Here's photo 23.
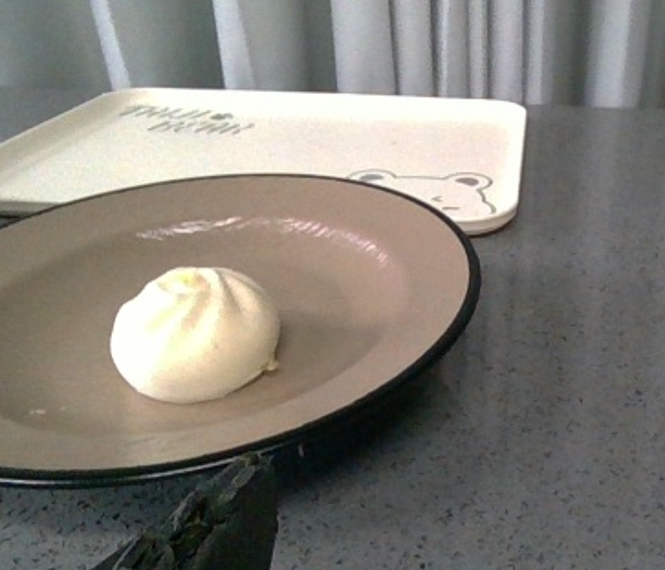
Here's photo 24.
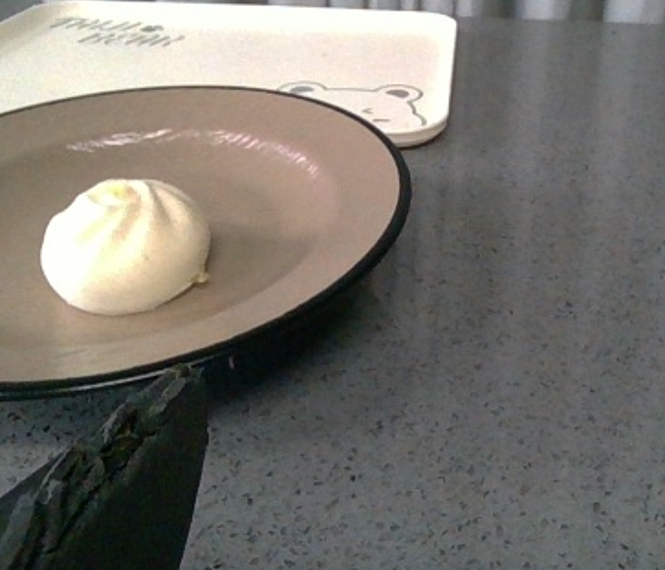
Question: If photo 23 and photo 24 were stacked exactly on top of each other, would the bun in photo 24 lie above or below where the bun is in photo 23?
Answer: above

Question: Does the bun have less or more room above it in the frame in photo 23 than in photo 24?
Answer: more

